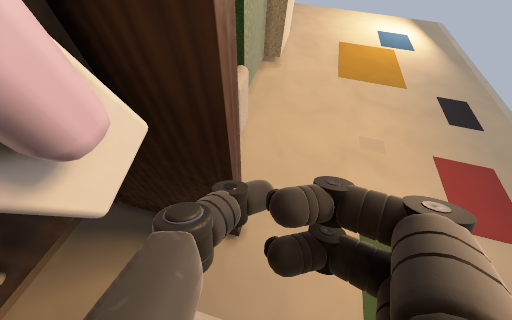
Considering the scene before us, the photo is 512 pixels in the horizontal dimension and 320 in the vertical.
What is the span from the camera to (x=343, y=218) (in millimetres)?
95

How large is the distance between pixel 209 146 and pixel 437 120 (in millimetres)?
1863

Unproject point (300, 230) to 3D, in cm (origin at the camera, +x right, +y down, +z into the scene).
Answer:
(22.0, 34.9, 97.2)

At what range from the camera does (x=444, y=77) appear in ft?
6.161

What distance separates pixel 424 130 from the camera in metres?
1.432

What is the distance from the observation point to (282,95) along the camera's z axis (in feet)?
5.279

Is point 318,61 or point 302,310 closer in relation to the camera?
point 302,310

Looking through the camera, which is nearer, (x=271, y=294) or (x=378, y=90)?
(x=271, y=294)

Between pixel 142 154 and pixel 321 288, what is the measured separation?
2.832ft

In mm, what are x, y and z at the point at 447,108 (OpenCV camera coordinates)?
(1554, -418, 1593)

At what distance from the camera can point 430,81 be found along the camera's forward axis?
182.6 centimetres

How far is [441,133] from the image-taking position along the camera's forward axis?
1.421 m

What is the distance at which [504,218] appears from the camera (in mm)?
1051

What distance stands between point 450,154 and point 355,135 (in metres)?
0.616

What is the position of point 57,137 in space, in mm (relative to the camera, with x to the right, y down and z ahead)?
(-106, -12, 105)

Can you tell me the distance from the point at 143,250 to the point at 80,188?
0.155 m

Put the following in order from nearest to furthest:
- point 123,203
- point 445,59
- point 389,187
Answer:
point 123,203 → point 389,187 → point 445,59

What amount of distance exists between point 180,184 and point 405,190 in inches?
47.84

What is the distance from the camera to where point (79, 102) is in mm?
110

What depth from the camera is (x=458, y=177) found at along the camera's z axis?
1196 millimetres

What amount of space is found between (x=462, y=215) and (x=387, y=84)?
2.134m

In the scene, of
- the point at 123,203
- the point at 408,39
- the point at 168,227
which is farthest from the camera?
the point at 408,39
